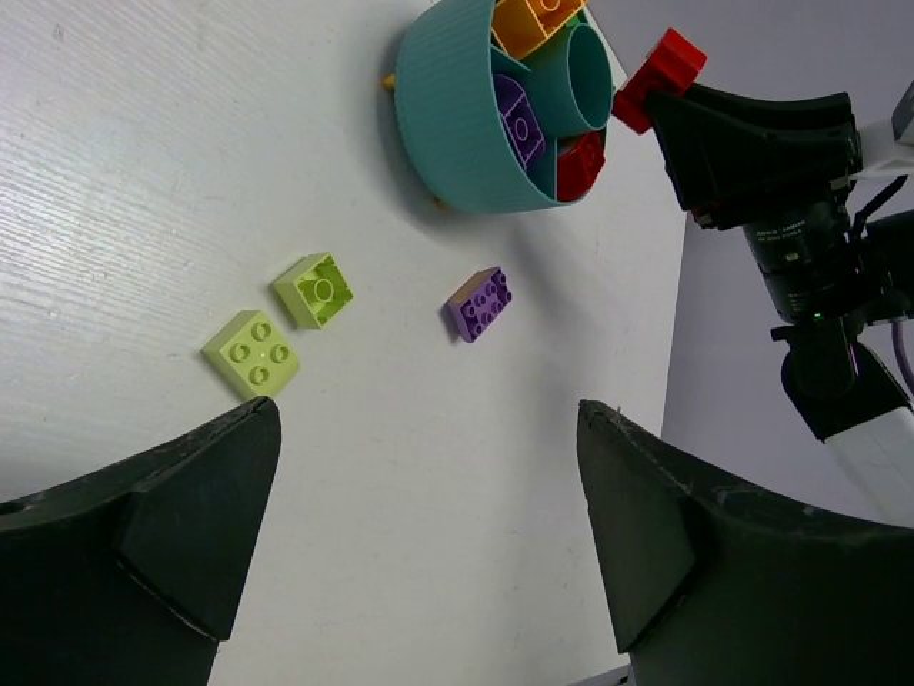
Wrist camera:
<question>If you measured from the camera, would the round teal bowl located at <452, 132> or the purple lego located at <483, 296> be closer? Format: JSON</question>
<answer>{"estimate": "round teal bowl"}</answer>
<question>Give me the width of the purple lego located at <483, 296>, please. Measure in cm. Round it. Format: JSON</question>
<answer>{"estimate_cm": 3}</answer>
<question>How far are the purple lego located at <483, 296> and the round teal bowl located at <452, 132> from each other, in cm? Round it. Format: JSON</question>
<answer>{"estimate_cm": 13}</answer>
